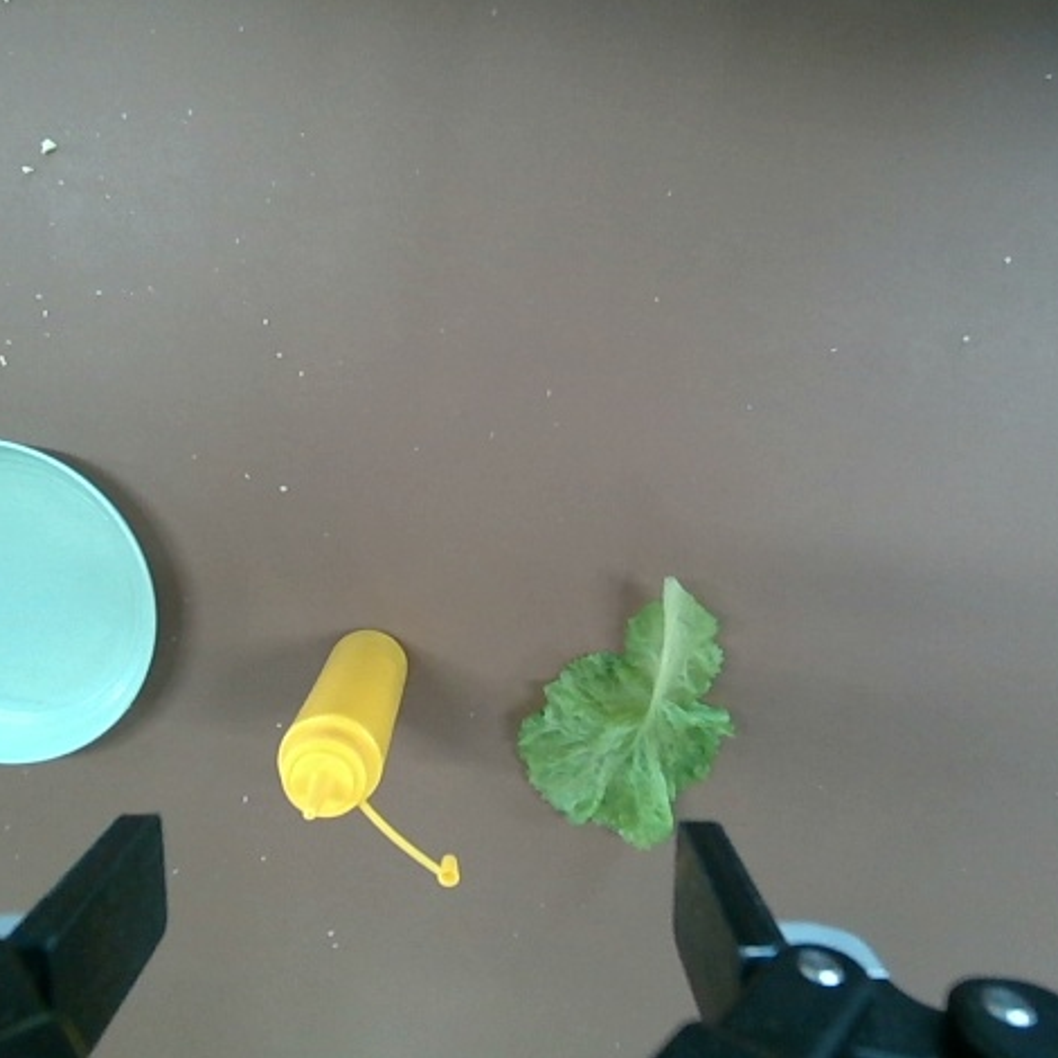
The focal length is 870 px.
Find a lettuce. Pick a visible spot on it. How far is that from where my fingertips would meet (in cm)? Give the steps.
Where the fingertips would meet: pixel (428, 841), depth ≈ 16.4 cm
Lettuce: pixel (626, 732), depth ≈ 50.8 cm
Forward = object depth − fingertip depth = 50.8 − 16.4 = 34.4 cm
Right of the fingertips ≈ 9.3 cm
Down from the fingertips ≈ 6.2 cm
Distance = √(forward² + right² + down²) = √(34.4² + 9.3² + 6.2²) = 36.2 cm
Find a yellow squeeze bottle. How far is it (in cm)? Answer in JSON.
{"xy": [336, 743], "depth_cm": 38.0}
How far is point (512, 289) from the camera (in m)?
0.48
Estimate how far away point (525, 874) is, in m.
0.55
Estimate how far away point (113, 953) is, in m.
0.13
